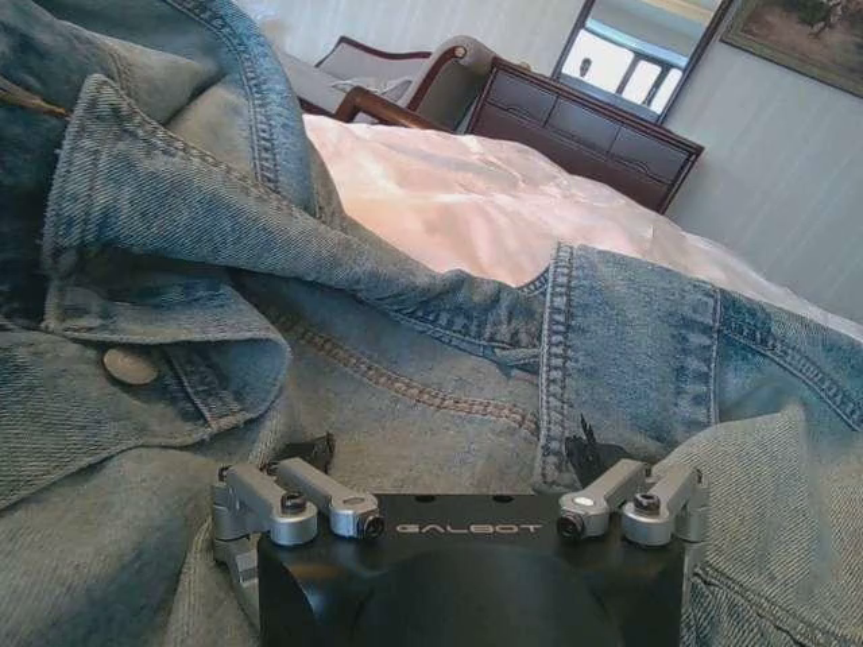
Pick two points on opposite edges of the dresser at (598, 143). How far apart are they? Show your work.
Actual size: about 113.1 cm
Endpoints: (482, 94), (683, 179)
Apparent size = sqrt((683 - 482)^2 + (179 - 94)^2) = 218 px
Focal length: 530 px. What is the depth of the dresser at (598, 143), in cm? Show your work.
Distance = focal length * actual size / apparent size = 530 * 113.1 / 218 = 275.0 cm
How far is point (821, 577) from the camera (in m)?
0.189
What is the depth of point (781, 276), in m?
2.971
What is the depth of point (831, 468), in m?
0.236
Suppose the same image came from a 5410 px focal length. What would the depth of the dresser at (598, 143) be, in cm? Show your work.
Distance = focal length * actual size / apparent size = 5410 * 113.1 / 218 = 2806.7 cm
